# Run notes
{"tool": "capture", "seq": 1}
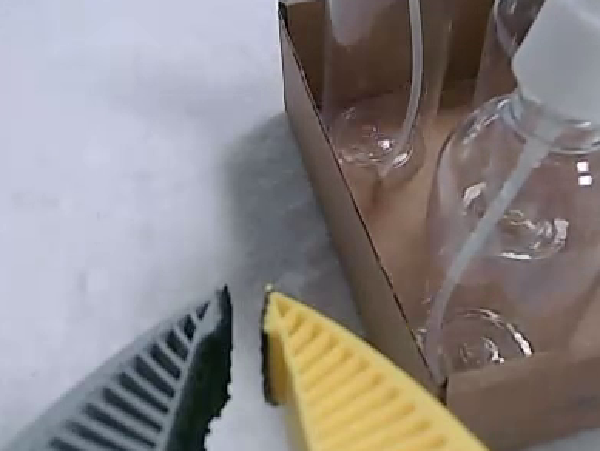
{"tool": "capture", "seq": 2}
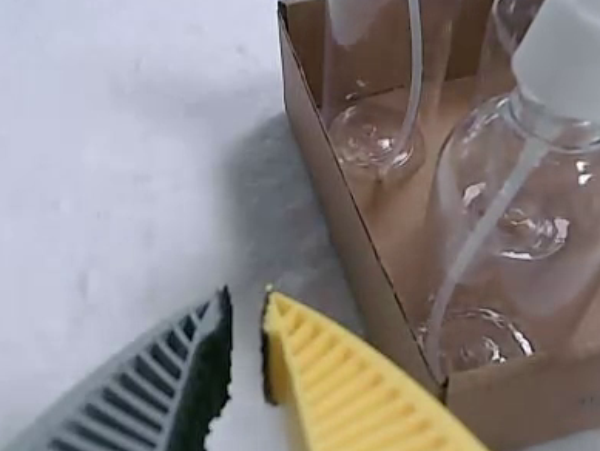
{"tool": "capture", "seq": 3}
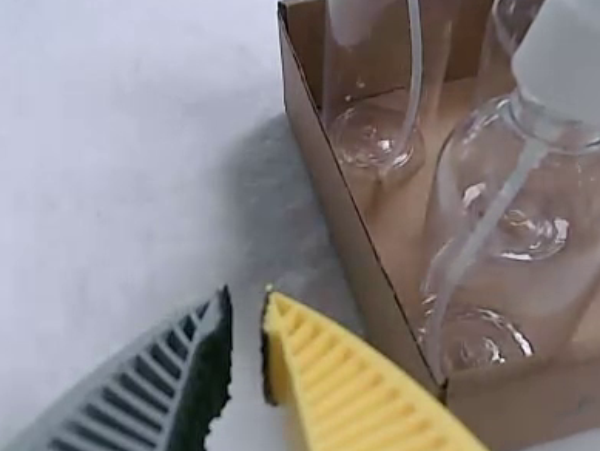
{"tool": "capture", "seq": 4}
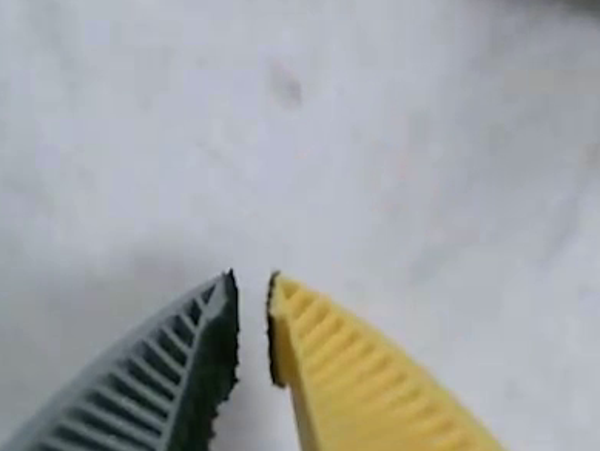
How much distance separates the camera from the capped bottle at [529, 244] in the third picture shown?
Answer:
roughly 166 mm
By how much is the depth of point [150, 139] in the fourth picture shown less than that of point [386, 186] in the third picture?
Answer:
112 mm
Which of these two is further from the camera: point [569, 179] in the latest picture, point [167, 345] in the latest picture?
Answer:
point [569, 179] in the latest picture
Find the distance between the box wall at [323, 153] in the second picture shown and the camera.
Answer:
roughly 241 mm
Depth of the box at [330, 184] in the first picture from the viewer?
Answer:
roughly 238 mm
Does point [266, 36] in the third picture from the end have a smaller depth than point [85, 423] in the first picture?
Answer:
no
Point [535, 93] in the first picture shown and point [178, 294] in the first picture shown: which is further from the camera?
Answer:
point [178, 294] in the first picture shown
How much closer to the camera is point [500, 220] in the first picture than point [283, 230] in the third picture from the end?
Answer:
101 mm
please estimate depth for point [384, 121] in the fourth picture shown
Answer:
roughly 163 mm
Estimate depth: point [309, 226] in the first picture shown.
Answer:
roughly 266 mm
